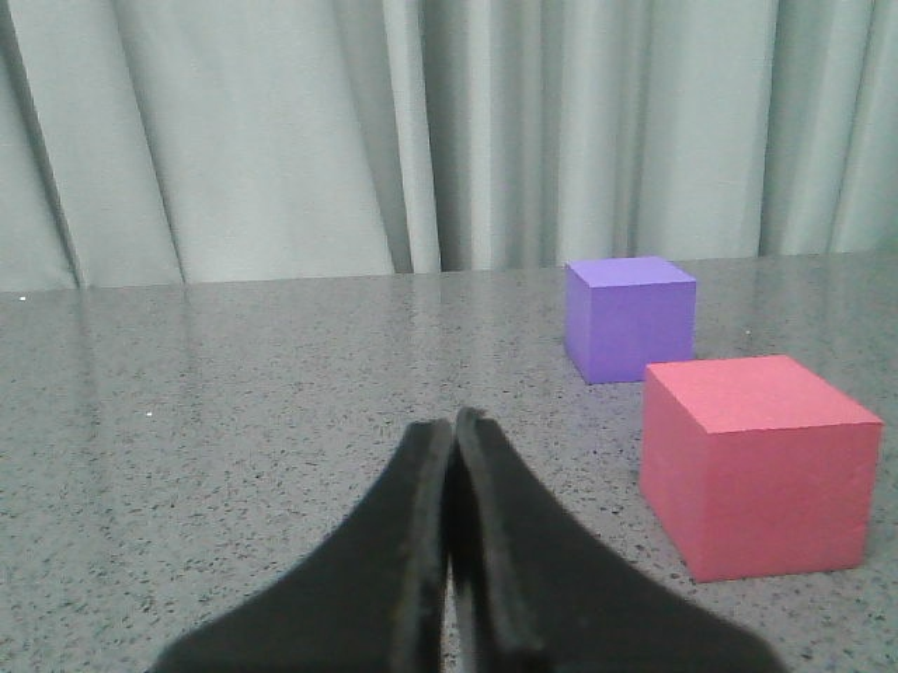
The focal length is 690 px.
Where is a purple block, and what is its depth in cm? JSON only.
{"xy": [630, 317], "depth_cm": 39.1}
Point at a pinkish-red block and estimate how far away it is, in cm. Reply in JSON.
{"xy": [756, 463], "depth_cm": 23.0}
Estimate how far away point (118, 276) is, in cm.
64.9
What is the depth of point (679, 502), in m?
0.255
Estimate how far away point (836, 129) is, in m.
0.635
